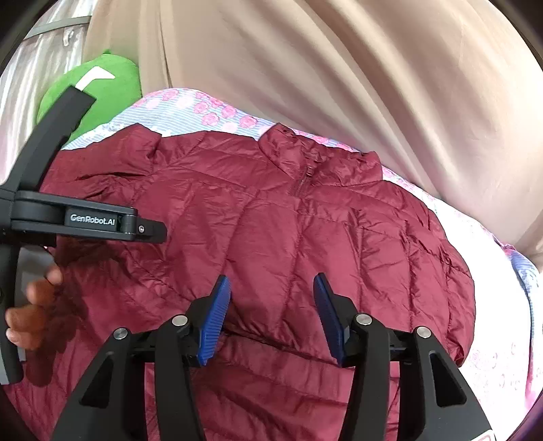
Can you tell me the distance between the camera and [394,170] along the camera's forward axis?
337mm

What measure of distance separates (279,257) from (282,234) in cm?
2.5

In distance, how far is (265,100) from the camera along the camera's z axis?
1.140ft

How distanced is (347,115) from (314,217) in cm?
21.7

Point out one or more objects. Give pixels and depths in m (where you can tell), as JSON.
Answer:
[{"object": "beige curtain", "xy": [339, 68], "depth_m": 0.249}, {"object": "floral bedspread", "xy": [190, 109], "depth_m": 0.359}, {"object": "maroon puffer jacket", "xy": [278, 237], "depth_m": 0.192}, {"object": "green plush", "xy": [102, 85]}]

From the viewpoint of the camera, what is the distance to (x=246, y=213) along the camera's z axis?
20.9cm

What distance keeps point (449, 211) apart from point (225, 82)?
0.512m

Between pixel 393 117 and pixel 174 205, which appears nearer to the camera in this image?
pixel 174 205

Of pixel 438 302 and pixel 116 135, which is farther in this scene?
pixel 116 135

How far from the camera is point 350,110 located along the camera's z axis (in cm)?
29.7

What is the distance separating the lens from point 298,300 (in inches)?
6.09

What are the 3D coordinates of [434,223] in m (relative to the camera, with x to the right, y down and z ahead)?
(0.240, -0.006, 0.251)

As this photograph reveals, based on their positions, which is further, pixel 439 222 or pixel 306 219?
pixel 439 222

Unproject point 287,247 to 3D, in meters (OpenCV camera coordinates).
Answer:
(0.013, 0.018, 0.186)

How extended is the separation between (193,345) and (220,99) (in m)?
0.445

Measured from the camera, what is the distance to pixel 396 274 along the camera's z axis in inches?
6.64

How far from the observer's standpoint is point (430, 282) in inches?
6.57

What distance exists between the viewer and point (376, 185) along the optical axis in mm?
261
